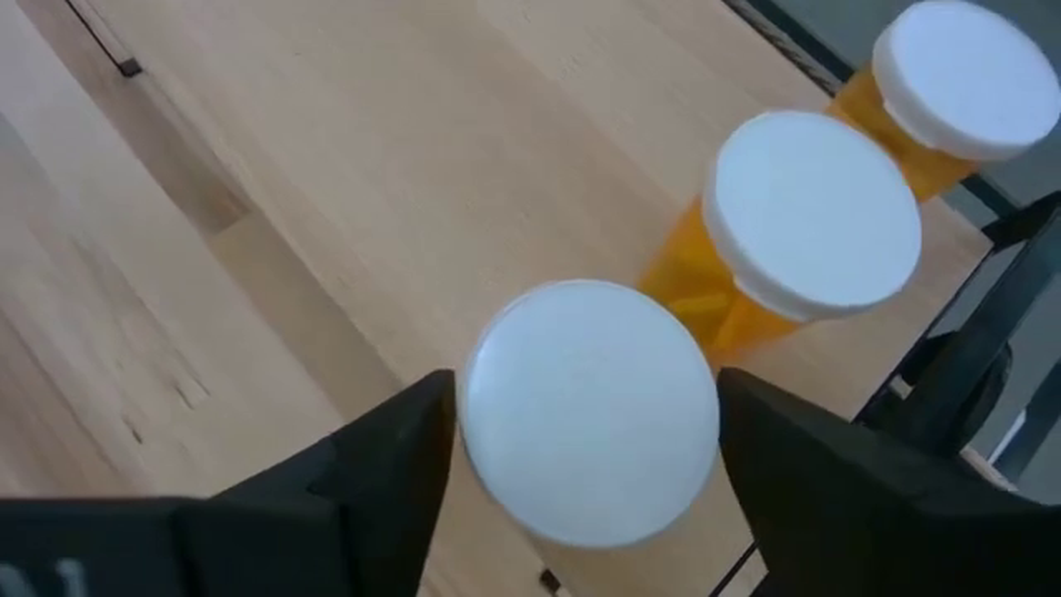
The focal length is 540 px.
In image terms, which way, left or right, should the gripper shift to go from the white cap @ (587, 403) over to the bottle @ (789, 251)? Return JSON.
Answer:
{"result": "right"}
For someone opposite the camera, to bring the bottle @ (789, 251) closer to the white cap @ (587, 403), should I say move it to your left or right? Return JSON.
Answer:
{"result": "right"}
